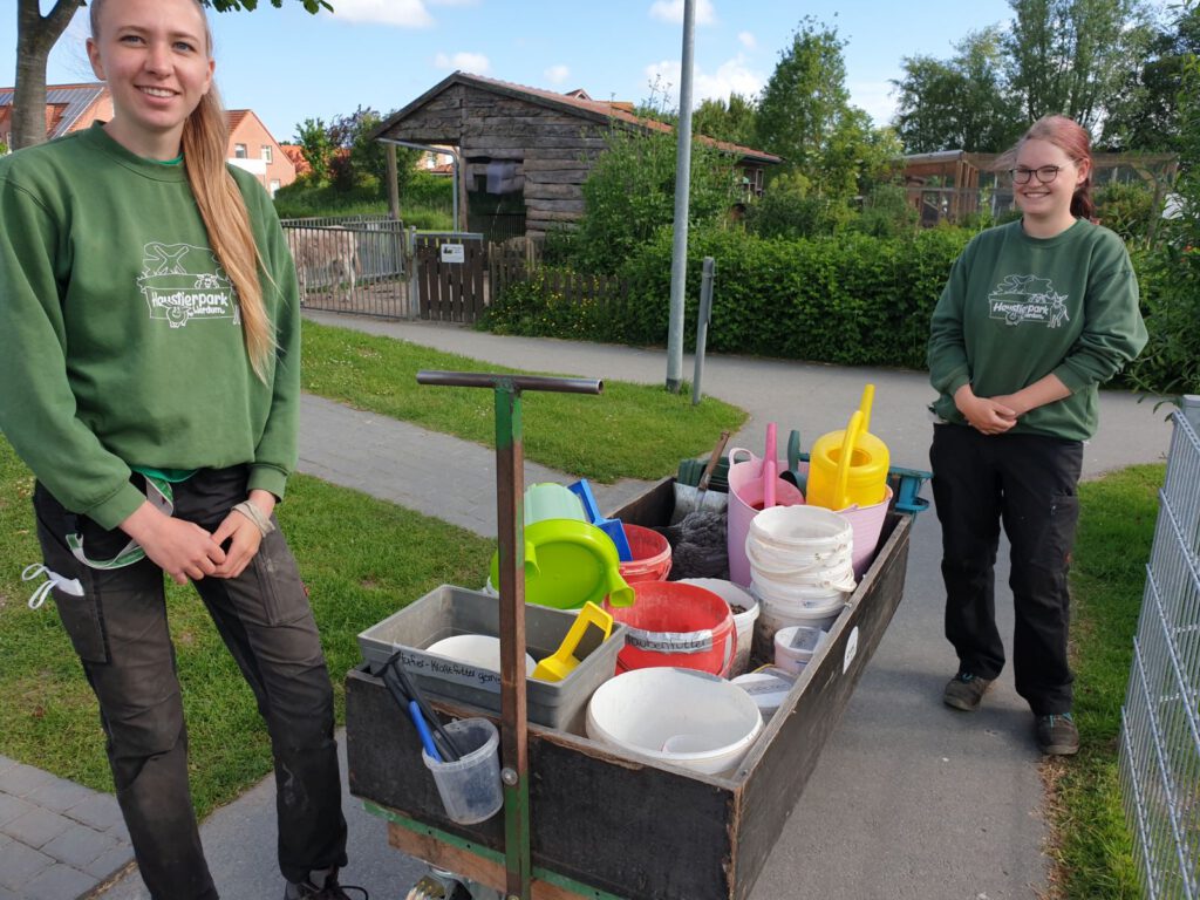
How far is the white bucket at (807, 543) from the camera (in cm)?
295.3
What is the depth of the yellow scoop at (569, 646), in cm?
227.9
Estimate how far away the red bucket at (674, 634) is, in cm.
274.8
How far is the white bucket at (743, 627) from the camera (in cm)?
306.0
